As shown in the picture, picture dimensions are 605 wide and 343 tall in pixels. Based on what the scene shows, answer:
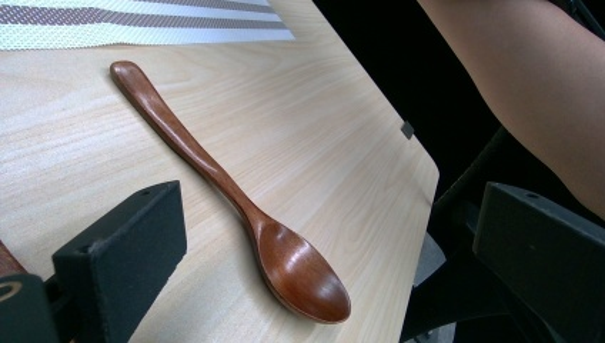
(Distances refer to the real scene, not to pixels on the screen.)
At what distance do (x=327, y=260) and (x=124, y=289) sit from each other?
15.7 centimetres

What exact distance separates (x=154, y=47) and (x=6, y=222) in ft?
0.44

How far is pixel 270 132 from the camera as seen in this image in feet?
0.77

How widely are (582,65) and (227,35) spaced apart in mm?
278

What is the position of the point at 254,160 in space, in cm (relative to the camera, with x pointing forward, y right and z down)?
(20.8, -3.2, -0.7)

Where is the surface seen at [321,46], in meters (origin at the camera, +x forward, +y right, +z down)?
(0.405, 0.025, -0.164)

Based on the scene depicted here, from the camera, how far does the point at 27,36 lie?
0.477ft

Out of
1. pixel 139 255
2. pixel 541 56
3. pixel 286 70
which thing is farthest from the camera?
pixel 286 70

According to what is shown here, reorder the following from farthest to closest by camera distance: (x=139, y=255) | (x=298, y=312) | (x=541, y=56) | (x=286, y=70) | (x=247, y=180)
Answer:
(x=286, y=70) > (x=541, y=56) > (x=247, y=180) > (x=298, y=312) > (x=139, y=255)

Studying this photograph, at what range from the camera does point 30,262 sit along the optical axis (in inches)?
4.16

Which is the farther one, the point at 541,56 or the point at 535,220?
the point at 541,56

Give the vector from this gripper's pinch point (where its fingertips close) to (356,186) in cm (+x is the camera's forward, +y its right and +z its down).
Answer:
(16.6, 3.8, 0.6)

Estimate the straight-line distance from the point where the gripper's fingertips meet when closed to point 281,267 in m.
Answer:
0.07

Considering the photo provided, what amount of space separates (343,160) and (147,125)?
0.570 ft

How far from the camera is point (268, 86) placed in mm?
267

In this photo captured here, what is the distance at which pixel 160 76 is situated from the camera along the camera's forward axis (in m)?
0.19

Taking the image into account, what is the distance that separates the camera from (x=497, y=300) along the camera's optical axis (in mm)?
405

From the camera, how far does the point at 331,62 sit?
399mm

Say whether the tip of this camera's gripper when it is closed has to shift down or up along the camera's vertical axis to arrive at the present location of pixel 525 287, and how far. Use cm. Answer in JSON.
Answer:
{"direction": "down", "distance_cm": 2.2}

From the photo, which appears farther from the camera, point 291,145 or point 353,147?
point 353,147

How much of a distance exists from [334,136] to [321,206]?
0.09 m

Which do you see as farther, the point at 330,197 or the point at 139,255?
the point at 330,197

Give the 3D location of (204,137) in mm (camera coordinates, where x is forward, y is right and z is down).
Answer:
(188, -59, -21)

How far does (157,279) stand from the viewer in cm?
7.6

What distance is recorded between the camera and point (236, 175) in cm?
19.0

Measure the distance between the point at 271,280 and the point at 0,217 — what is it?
10.9 centimetres

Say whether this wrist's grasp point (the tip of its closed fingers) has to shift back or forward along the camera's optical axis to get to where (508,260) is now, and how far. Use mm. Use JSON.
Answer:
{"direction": "back", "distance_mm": 32}
